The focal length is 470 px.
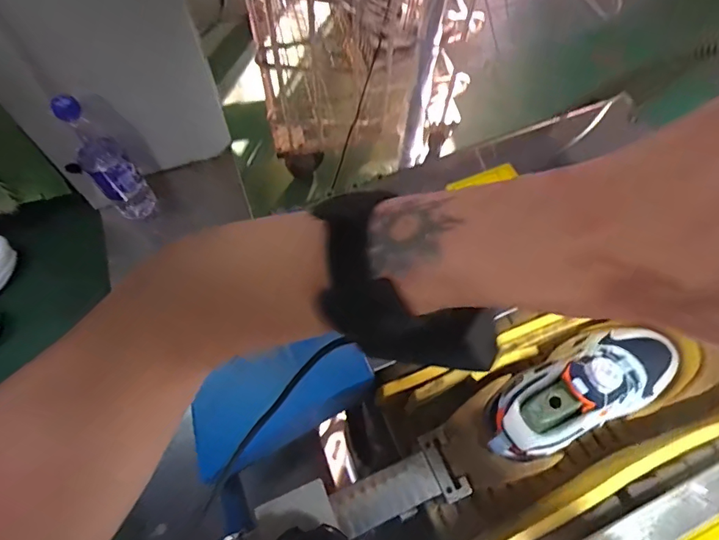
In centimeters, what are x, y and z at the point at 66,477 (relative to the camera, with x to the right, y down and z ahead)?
(-11.1, 7.9, 17.7)

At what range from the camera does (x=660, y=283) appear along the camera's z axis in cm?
13.7

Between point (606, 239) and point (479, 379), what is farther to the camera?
point (479, 379)

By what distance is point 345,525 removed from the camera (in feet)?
1.269

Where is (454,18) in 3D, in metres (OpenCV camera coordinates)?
(0.248, -0.658, 1.220)

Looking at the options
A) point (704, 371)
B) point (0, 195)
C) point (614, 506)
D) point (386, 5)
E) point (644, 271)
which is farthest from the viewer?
point (386, 5)

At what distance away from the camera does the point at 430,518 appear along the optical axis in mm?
446

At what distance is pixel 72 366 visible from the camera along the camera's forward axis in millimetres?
210

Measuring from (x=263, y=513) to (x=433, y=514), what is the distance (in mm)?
170

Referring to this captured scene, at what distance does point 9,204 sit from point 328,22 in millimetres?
1368

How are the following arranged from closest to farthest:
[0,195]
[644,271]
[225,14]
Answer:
[644,271]
[0,195]
[225,14]

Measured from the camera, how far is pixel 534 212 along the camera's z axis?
0.165 m

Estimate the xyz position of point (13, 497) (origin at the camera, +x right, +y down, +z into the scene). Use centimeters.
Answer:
(-12.2, 8.0, 16.5)

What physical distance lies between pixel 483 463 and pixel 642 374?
0.180 meters

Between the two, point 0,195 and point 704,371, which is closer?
point 704,371

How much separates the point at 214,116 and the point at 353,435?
633 mm

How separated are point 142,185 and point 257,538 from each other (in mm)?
527

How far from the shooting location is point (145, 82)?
0.685 m

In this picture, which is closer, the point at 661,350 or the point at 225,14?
the point at 661,350

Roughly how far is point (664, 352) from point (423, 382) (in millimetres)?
254

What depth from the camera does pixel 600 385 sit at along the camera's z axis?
0.397 meters

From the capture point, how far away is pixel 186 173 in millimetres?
748

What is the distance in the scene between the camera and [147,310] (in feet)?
0.805
